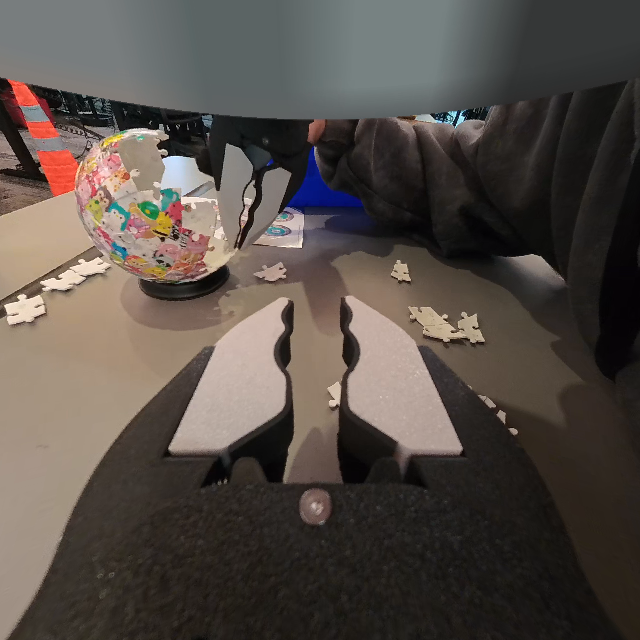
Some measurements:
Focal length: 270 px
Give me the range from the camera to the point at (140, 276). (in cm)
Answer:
23.2 cm.
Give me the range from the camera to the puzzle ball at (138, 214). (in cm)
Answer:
19.4 cm.
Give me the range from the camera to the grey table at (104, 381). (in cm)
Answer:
19.7 cm.
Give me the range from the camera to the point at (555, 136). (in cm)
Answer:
24.2 cm.
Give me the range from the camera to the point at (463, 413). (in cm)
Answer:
7.0 cm.
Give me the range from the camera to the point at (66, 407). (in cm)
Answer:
18.0 cm.
